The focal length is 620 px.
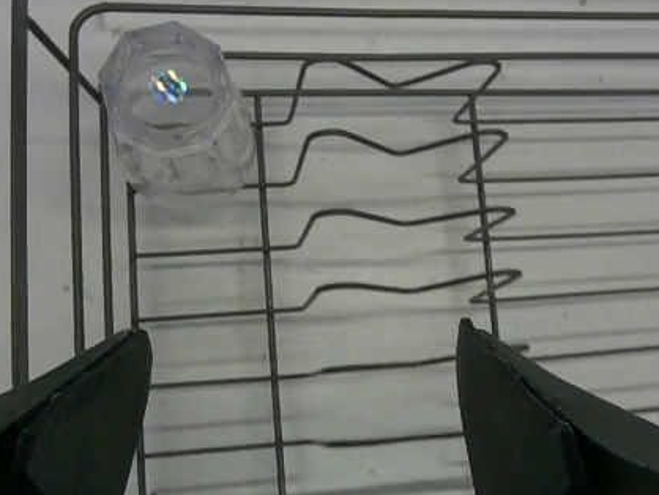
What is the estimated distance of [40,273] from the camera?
300 millimetres

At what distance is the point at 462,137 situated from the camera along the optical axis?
34.2 centimetres

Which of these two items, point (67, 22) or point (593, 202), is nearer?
point (67, 22)

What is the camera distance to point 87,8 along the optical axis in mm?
297

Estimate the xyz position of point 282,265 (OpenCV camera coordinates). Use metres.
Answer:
(-0.024, 0.010, 0.317)

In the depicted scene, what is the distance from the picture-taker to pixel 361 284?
0.321 metres

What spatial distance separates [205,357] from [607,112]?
265 millimetres

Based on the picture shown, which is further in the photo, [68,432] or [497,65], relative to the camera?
[497,65]

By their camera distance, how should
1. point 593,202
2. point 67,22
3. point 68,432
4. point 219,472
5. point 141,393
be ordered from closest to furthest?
point 68,432 → point 141,393 → point 219,472 → point 67,22 → point 593,202

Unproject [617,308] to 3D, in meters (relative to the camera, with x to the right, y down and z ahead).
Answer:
(0.160, 0.034, 0.339)

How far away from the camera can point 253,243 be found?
317mm

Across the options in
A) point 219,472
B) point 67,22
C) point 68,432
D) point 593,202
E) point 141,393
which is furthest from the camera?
point 593,202

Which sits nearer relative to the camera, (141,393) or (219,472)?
(141,393)

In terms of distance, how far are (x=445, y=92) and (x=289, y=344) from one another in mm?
163

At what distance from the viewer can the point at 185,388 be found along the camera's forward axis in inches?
11.83

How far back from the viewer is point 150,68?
9.06 inches

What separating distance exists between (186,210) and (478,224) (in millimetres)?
155

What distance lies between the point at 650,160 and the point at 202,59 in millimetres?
265

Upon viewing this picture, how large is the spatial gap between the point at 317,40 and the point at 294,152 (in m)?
0.065

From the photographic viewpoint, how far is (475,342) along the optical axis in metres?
0.135

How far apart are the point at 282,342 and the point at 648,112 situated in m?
0.252

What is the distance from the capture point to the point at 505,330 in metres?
0.328

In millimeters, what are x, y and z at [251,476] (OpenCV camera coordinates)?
(-39, 113, 299)
